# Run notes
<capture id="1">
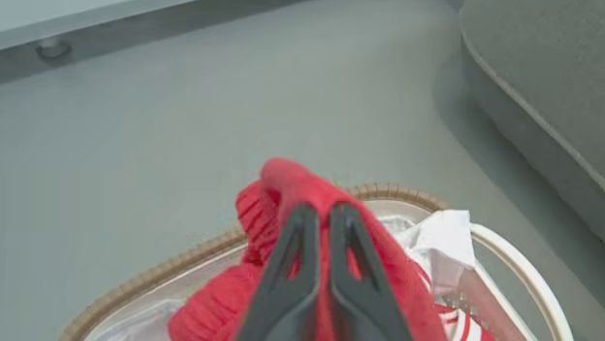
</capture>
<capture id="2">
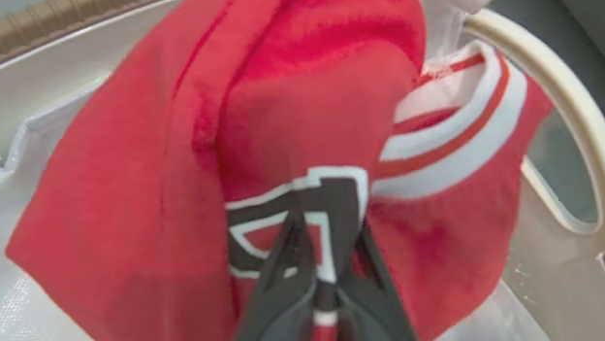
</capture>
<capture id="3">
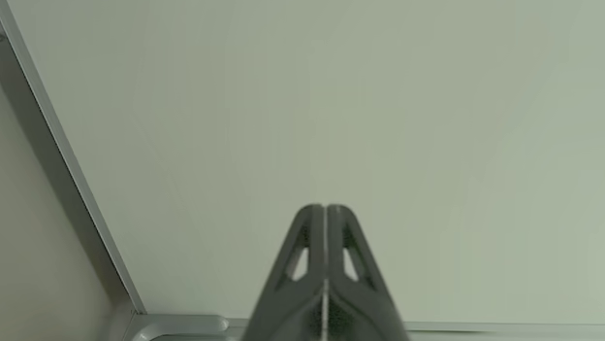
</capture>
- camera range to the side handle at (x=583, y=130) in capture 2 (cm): 16.4
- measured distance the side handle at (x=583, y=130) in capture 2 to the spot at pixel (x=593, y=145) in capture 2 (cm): 0.6
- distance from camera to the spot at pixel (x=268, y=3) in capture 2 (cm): 11.4
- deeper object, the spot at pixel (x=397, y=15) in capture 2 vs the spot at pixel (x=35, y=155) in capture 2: spot at pixel (x=35, y=155) in capture 2
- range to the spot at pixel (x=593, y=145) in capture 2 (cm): 16.3
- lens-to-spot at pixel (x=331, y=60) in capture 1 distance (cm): 63.3
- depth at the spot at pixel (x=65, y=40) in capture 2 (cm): 16.9
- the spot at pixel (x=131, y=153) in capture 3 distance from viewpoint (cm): 68.9
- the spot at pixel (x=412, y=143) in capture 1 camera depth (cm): 56.3
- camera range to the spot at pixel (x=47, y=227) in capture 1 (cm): 46.4
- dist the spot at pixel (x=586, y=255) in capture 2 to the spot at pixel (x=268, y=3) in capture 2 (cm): 15.9
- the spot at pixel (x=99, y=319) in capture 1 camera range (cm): 27.6
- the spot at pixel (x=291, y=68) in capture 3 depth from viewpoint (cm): 58.5
